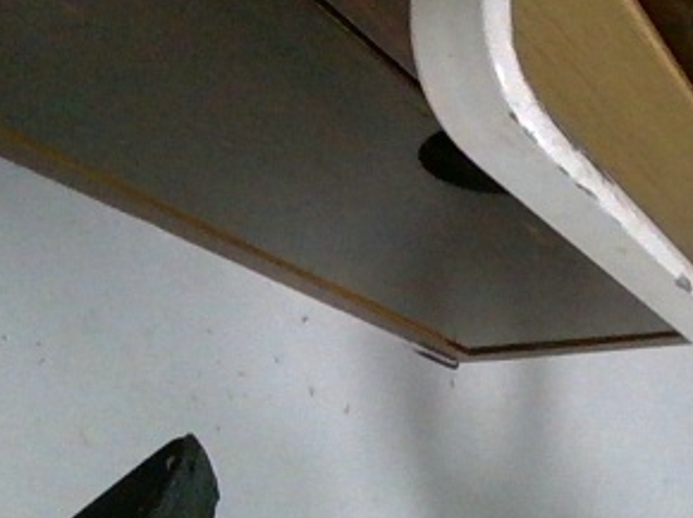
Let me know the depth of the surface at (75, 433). 0.258 meters.
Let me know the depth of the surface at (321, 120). 0.209 meters.
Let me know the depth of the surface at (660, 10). 0.150 meters.
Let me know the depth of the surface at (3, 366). 0.246 meters.
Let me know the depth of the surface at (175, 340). 0.288 meters.
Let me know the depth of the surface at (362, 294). 0.339 meters.
